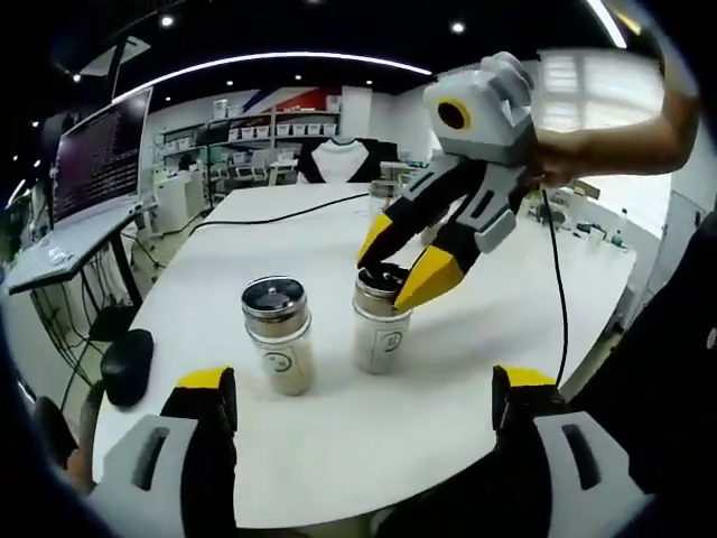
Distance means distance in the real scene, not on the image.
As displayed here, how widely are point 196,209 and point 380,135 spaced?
400.7cm

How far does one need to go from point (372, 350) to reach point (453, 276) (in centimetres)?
8.7

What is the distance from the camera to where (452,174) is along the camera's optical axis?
0.173 metres

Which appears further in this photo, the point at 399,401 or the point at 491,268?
the point at 491,268

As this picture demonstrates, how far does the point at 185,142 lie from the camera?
3281mm

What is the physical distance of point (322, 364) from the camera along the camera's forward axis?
19.8 cm

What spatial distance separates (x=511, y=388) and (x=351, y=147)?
1367 millimetres

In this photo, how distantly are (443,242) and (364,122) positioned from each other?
5.305m

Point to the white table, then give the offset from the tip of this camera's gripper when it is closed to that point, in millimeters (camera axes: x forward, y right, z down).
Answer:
[336, 448], offset (3, -18, 76)

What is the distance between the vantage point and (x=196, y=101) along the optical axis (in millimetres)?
3048

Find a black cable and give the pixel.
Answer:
(271, 220)

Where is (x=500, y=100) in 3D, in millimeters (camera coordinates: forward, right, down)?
(105, 86, -107)

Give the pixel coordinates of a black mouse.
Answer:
(127, 364)

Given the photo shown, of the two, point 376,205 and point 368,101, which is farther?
point 368,101

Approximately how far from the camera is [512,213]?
126 mm

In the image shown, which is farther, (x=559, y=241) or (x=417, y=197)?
(x=559, y=241)

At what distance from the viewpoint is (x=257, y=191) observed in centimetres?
94.0

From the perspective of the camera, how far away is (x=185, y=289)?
271 mm

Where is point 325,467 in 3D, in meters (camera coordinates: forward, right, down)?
(0.113, -0.027, 0.134)

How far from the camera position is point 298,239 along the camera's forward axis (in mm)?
454
